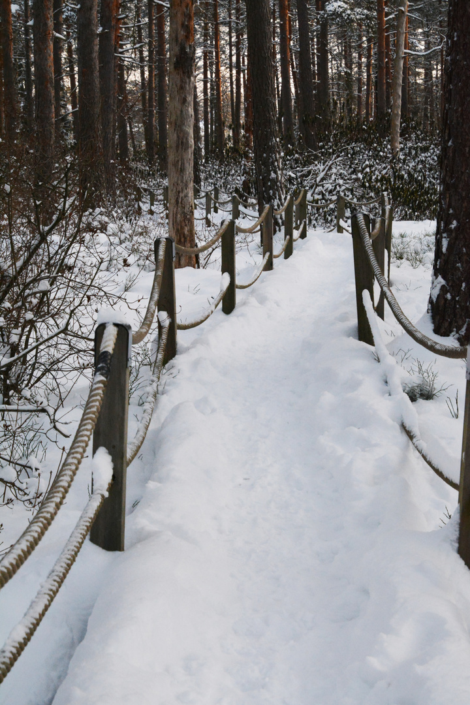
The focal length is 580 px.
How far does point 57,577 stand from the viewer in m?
1.66

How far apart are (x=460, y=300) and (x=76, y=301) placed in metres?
3.74

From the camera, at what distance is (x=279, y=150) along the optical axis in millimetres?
10000

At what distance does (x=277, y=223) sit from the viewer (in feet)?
33.8

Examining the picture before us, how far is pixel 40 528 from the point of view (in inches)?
58.9

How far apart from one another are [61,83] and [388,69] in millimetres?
16491

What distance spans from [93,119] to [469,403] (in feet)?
33.3

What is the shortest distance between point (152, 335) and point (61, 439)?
6.12 feet

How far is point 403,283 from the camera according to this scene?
280 inches

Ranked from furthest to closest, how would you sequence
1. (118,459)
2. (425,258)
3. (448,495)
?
1. (425,258)
2. (448,495)
3. (118,459)

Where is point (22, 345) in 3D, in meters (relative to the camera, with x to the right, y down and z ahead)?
(-1.57, -0.05, 4.26)

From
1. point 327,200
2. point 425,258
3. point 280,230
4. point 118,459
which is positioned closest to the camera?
point 118,459

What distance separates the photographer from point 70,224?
5.68m

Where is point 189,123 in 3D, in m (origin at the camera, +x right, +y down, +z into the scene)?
(-0.56, -2.84, 7.14)

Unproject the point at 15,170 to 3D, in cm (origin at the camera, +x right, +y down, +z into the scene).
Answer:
(-162, -135, 424)

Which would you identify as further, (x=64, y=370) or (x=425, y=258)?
(x=425, y=258)

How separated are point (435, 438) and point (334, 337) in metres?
1.75

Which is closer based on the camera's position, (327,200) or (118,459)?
(118,459)

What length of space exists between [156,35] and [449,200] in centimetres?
2077

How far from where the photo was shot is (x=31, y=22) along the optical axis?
15273 millimetres

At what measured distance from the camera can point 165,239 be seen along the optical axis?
13.9 feet

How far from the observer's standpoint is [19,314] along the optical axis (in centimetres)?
384

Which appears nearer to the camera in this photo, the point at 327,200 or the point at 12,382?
the point at 12,382
